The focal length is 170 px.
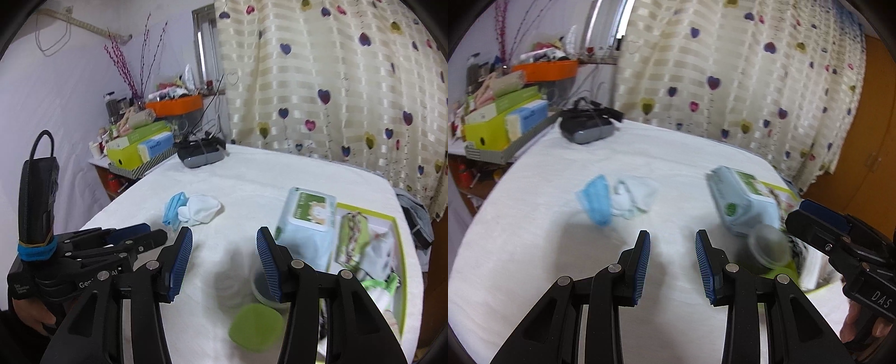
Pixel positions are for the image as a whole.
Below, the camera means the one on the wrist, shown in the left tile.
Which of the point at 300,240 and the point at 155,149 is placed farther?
the point at 155,149

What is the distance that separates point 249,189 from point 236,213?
0.279 feet

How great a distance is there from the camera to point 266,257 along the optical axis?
9.4 centimetres

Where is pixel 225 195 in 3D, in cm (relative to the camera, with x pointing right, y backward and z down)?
(0.5, -39.7, 1.7)

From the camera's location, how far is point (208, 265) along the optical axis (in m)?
0.250

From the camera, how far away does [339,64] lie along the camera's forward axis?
37.3 centimetres

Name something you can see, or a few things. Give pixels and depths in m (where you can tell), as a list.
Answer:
- blue face mask (174, 209): 0.321 m
- white sock (200, 211): 0.306 m
- green-rimmed box (399, 252)
- green round sponge (256, 327): 0.121 m

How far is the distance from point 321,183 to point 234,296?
339 millimetres

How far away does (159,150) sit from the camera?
1.981ft

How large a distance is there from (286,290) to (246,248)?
0.214 meters

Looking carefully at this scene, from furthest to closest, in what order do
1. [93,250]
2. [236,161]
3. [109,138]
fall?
[109,138] → [236,161] → [93,250]

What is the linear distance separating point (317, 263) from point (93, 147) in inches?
46.50

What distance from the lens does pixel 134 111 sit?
87.4 cm

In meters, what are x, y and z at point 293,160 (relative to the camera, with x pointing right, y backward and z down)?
(0.219, -0.499, -0.086)

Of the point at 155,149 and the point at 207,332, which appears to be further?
the point at 155,149

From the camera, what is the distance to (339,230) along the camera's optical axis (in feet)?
0.854

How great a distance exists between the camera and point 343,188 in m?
0.359

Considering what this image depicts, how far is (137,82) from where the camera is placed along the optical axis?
81.5cm
